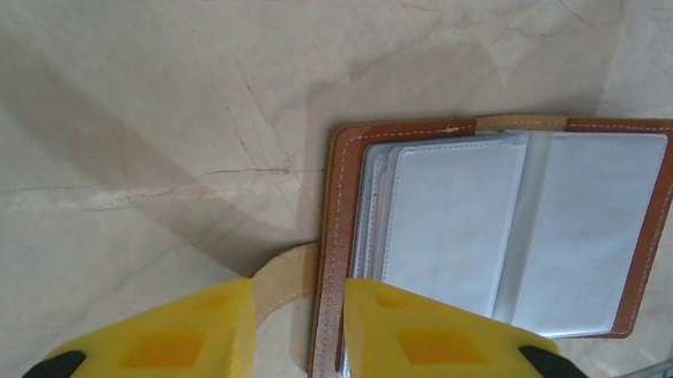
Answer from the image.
Guess how far the reddish-brown leather folding card holder seen at (332,232) is from the lens. (Unit: centimetres)
=> 15.1
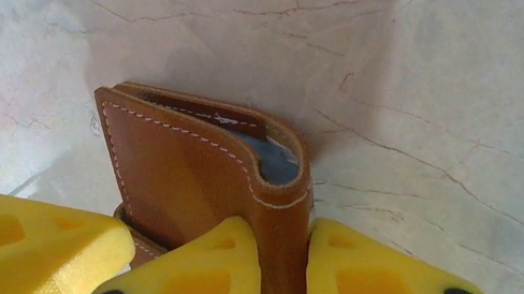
Guess how far the pale bluish credit card seen at (278,160) is from the lens. (Unit: centimetres)
=> 8.2
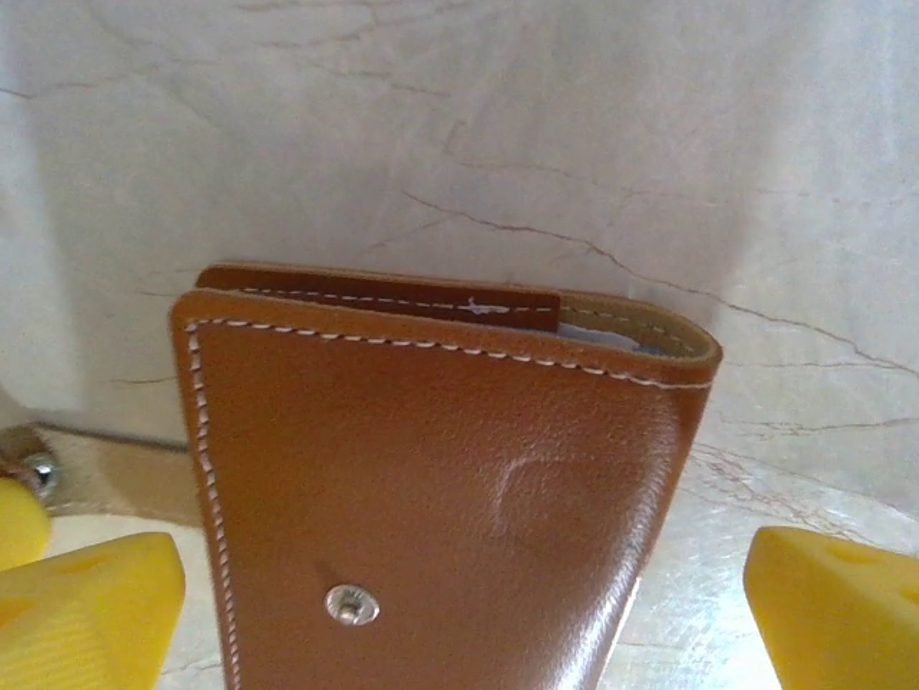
Guess how far the wallet seen at (431,462) is from the lens. (Unit: centimetres)
=> 8.0
